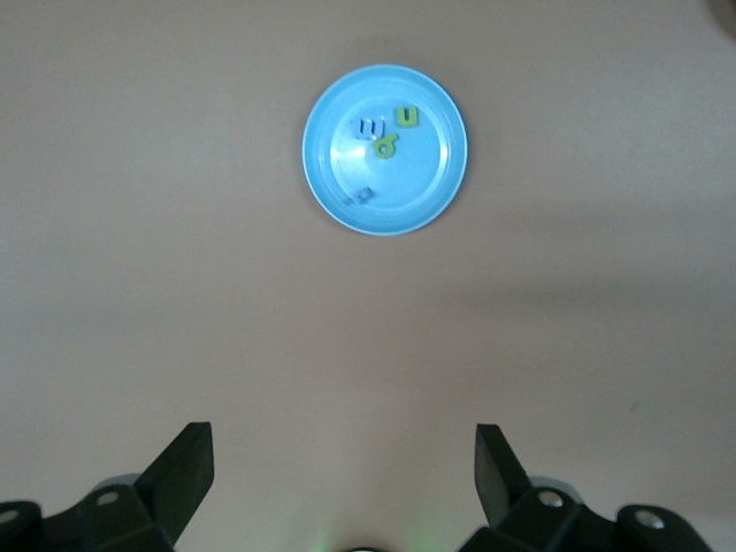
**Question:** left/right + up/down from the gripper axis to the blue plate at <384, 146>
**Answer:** Right: 2.6 centimeters, up: 19.3 centimeters

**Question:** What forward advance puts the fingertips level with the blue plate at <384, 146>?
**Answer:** Approximately 40.4 centimeters

